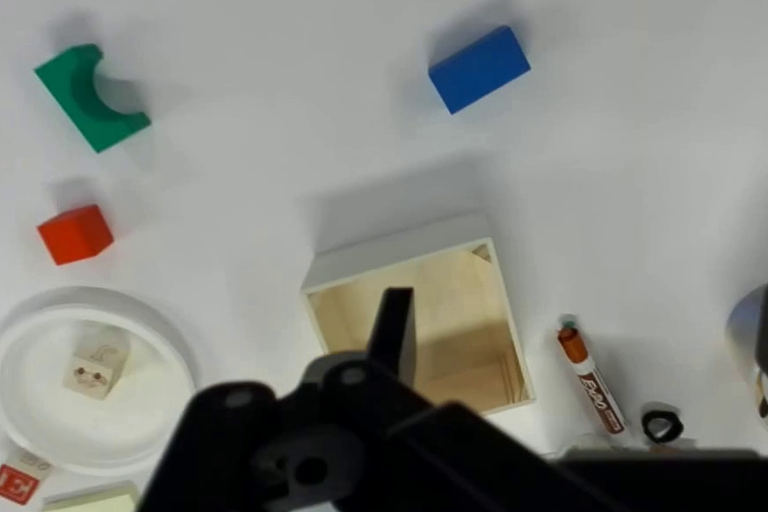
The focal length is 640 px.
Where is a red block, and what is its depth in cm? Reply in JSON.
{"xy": [76, 235], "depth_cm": 43.5}
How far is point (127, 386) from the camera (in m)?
0.500
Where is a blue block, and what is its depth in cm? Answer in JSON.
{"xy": [480, 68], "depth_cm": 41.7}
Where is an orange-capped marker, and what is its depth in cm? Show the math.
Location: (591, 382)
Edge pixels: (560, 318), (617, 435)
Size in the image = √((617 - 560)² + (435 - 318)²) = 130 px
True size ≈ 11.4 cm
Depth = focal length · true size / size in the image = 640 · 11.4 / 130 = 56.1 cm
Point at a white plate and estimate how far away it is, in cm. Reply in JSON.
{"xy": [12, 379], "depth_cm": 50.4}
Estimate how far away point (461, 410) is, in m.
0.098
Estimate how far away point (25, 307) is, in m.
0.484
